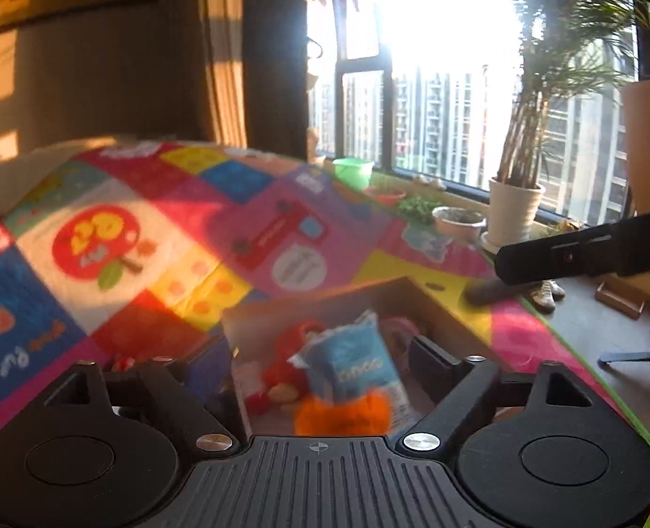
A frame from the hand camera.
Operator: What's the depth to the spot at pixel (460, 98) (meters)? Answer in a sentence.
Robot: I'd estimate 2.24 m.
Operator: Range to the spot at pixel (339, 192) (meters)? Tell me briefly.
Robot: 0.62 m or so.
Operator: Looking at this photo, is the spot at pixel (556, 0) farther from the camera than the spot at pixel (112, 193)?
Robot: yep
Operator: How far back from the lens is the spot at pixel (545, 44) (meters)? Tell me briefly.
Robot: Depth: 1.26 m.
